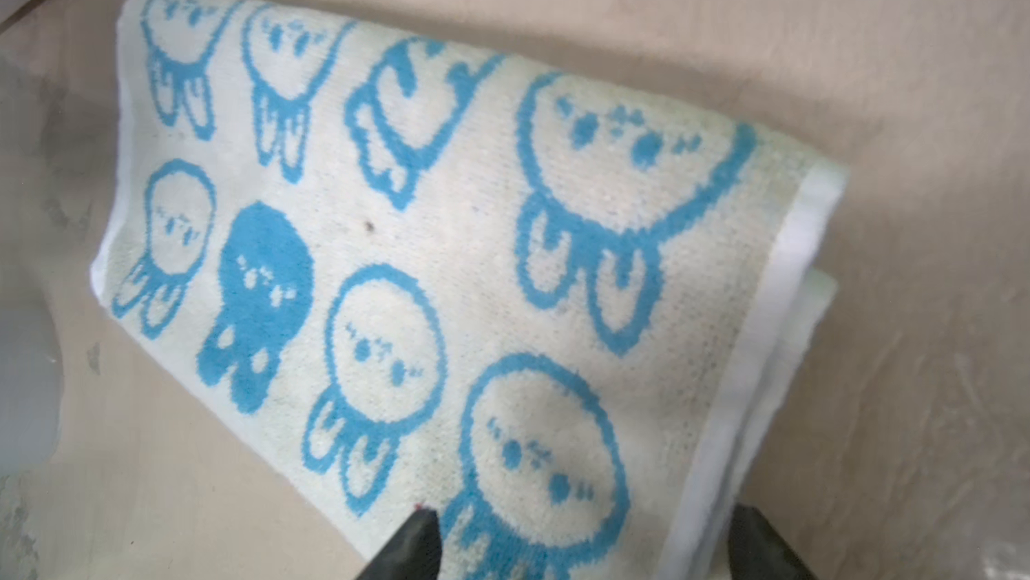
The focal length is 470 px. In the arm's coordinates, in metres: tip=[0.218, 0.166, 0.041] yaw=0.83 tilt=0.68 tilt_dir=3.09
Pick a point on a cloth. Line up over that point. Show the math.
Cloth: at (460, 266)
Spot straight below the gripper: (604, 514)
Offset right in the picture: about -0.039 m
Offset up in the picture: about 0.054 m
Picture right, in the arm's axes = (cos(yaw), sin(yaw)) = (cos(0.83), sin(0.83)) = (0.675, 0.738)
Picture up, in the arm's axes = (-sin(yaw), cos(yaw)) = (-0.738, 0.675)
Move = offset right * picture right + offset up * picture up = -0.039 * (0.675, 0.738) + 0.054 * (-0.738, 0.675) = (-0.066, 0.008) m
New position = tip + move = (0.218, 0.166) + (-0.066, 0.008) = (0.152, 0.174) m
Distance to move = sqrt((-0.066)^2 + 0.008^2) = 0.066 m
Lined up already (within 0.02 m)? 0.066 >= 0.02, so no
